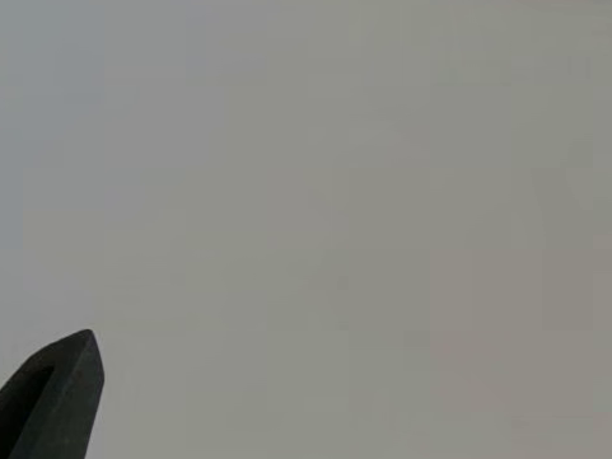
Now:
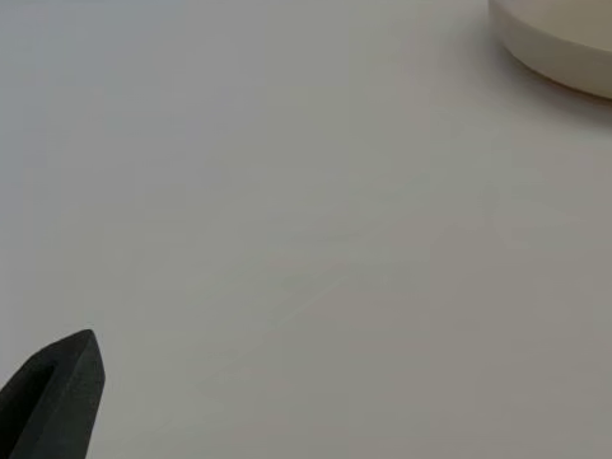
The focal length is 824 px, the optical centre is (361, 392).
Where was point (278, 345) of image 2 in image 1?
[318, 304]
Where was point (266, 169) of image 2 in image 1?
[280, 90]
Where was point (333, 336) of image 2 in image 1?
[370, 287]
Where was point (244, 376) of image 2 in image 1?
[292, 344]
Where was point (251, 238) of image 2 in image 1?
[276, 181]
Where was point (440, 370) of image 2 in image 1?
[476, 315]
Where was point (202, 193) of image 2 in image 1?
[221, 130]
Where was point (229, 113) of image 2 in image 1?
[233, 21]
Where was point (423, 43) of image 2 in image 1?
out of view
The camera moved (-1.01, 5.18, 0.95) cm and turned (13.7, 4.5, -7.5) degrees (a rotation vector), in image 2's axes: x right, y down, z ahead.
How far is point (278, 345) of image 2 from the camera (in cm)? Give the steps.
Match in image 1: (318, 304)
Lens distortion: small
Corrected for the turn = (318, 304) rotated by (-13.7, -4.5, 7.5) degrees = (251, 492)
Parallax in y = 492 - 345 = 147 px
Pixels from centre = 492 - 392 = 100 px
Depth = (focal length × move down - pixels from centre × move ahead) / parallax = (824 × 5.18 - 100 × 0.95) / 147 = (4268.32 - 95) / 147 = 4173.32 / 147 = 28.4 cm
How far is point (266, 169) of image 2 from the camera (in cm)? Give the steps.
Match in image 1: (280, 90)
Lens distortion: small
Corrected for the turn = (280, 90) rotated by (-13.7, -4.5, 7.5) degrees = (246, 286)
Parallax in y = 286 - 169 = 117 px
Pixels from centre = 286 - 392 = -106 px
Depth = (focal length × move down - pixels from centre × move ahead) / parallax = (824 × 5.18 - (-106) × 0.95) / 117 = (4268.32 - (-100.7)) / 117 = 4369.02 / 117 = 37.3 cm
